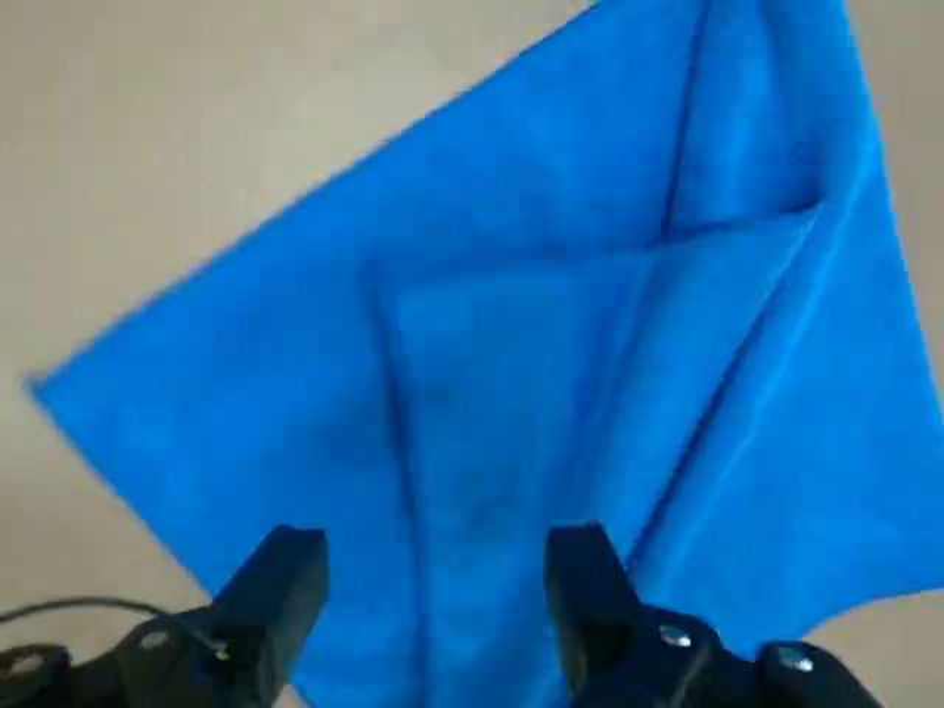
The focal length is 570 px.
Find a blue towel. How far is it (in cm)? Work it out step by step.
Pixel: (608, 295)
Edges: (105, 478), (903, 267)
Apparent size = sqrt((903 - 105)^2 + (478 - 267)^2) = 825 px
Actual size ≈ 38.2 cm
Depth = focal length * actual size / apparent size = 570 * 38.2 / 825 = 26.4 cm
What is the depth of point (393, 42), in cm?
22.4
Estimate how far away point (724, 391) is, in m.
0.265
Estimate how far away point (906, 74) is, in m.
0.251
